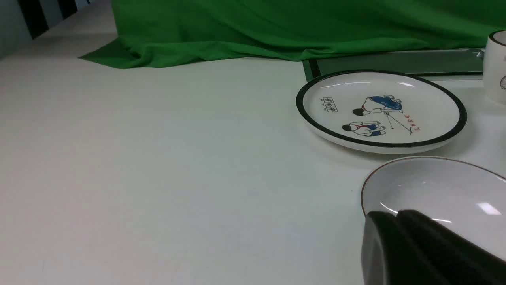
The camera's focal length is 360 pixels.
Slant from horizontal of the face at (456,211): 0 degrees
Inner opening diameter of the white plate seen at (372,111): 177 mm
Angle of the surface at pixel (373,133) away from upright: 89 degrees
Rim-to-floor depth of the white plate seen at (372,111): 18 mm
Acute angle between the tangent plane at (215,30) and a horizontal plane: 88 degrees
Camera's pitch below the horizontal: 34 degrees
